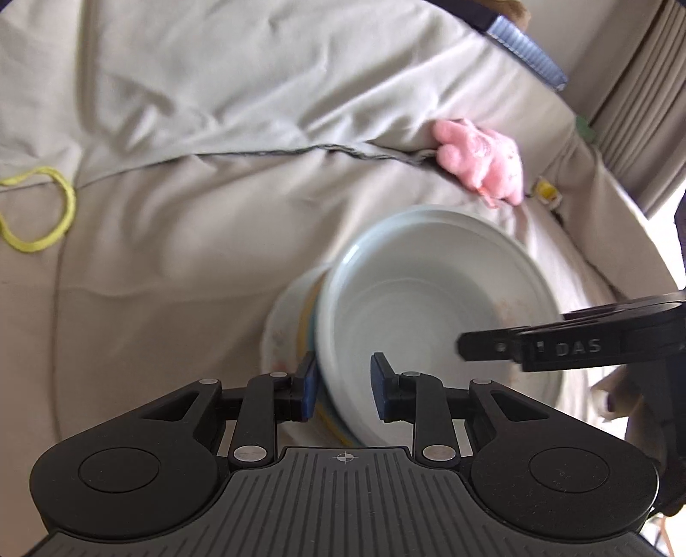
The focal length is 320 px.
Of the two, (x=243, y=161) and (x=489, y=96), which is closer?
(x=243, y=161)

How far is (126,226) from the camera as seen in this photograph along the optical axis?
266 millimetres

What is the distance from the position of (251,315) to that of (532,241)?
1.717 feet

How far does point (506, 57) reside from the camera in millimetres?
444

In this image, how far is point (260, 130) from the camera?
0.387 m

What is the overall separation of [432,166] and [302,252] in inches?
13.80

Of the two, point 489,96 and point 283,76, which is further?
point 489,96

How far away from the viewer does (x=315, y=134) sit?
424mm

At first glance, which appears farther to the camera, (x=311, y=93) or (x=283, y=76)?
(x=311, y=93)

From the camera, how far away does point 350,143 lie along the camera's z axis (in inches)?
18.16

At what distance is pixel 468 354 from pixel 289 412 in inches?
3.65

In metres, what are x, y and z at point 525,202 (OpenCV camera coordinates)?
(0.430, -0.195, 0.659)

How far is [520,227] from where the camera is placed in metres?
0.545

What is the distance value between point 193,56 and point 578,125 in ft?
3.343

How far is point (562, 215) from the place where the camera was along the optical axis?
28.52 inches

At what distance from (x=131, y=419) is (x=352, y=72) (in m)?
0.464

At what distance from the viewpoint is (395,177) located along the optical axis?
1.516 feet

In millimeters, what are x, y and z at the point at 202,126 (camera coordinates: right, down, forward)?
(-186, -207, 354)

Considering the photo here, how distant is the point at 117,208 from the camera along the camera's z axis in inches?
10.87

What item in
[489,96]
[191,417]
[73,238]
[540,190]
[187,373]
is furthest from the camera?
[540,190]

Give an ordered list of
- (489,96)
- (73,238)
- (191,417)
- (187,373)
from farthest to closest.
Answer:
(489,96) → (73,238) → (187,373) → (191,417)

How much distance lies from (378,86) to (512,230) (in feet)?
1.126

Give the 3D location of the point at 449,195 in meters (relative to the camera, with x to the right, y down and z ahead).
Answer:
(0.172, -0.145, 0.495)
